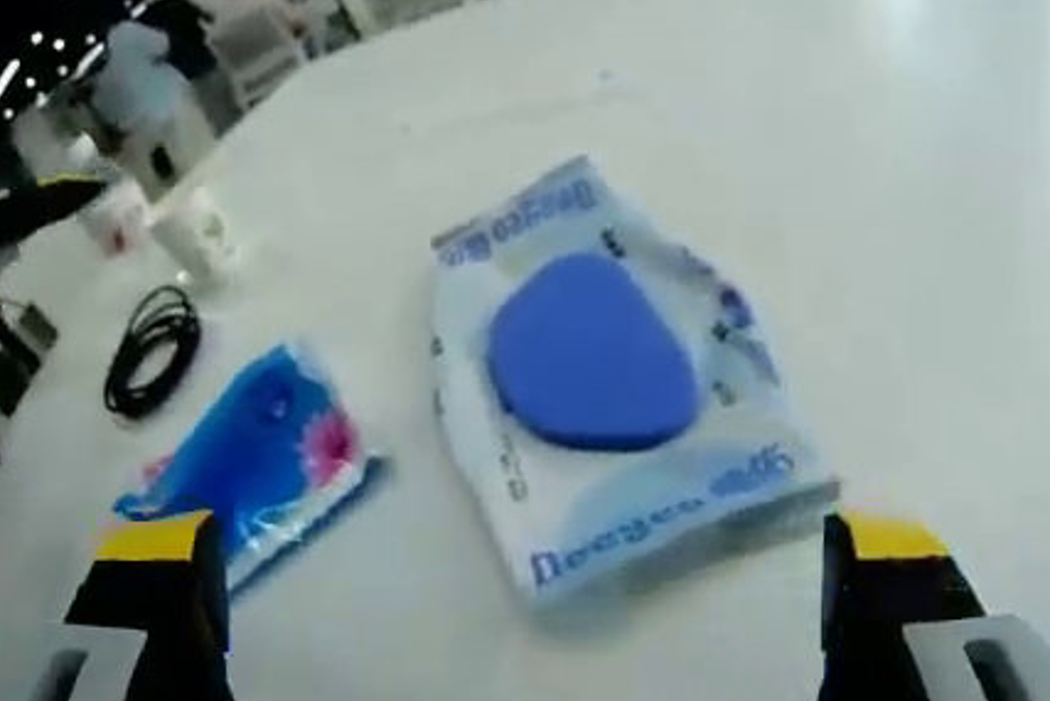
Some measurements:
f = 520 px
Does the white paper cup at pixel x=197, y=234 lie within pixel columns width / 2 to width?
No.
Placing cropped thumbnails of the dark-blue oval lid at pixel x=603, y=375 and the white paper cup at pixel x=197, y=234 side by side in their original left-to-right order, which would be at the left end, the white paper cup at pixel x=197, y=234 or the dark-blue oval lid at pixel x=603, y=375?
The white paper cup.
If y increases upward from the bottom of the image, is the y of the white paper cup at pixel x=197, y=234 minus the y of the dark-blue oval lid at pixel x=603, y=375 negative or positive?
Positive.
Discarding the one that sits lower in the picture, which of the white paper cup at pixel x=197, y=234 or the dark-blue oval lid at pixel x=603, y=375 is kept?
The white paper cup.
